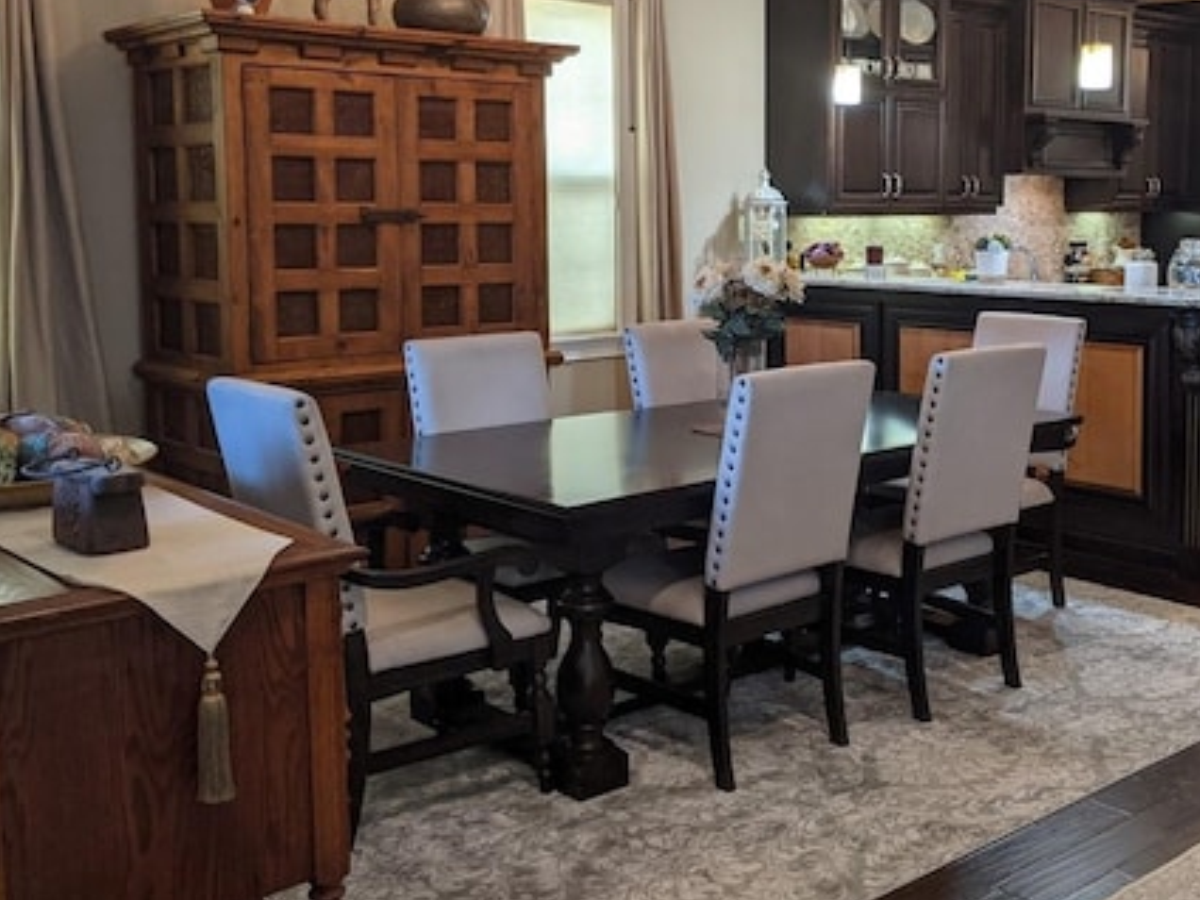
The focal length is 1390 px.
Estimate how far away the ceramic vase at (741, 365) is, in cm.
428.5
